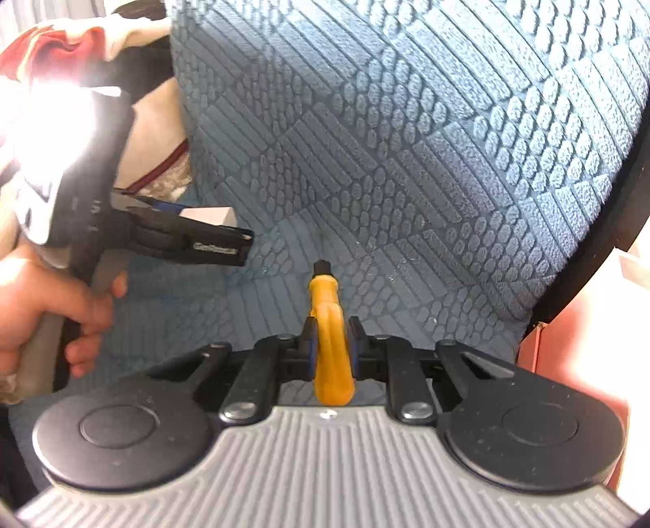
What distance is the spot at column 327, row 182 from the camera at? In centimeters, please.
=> Around 23.4 cm
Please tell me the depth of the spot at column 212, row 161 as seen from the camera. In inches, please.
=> Around 10.6 in
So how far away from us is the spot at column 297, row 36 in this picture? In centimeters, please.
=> Around 16.1 cm
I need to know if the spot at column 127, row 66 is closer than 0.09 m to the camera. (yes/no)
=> No
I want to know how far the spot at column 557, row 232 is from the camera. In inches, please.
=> Around 5.7 in
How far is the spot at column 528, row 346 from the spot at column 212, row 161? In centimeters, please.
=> Around 31.5 cm
